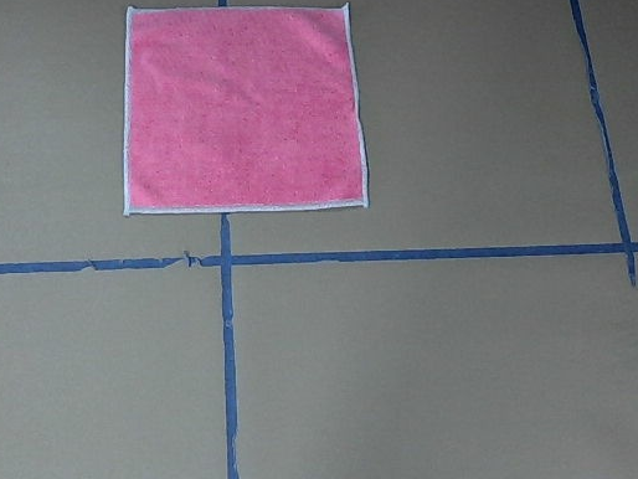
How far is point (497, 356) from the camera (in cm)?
81.1
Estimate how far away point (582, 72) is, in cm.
93.9
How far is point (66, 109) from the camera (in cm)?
89.2
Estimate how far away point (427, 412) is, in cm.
78.5
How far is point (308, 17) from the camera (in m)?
0.949
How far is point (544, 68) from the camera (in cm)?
94.2
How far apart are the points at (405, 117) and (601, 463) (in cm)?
38.1
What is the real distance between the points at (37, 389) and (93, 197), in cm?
18.9
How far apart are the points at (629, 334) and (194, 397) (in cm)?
41.8
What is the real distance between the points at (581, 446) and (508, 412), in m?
0.071
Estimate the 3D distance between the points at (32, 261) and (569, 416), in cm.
52.3
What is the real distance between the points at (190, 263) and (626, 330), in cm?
42.4
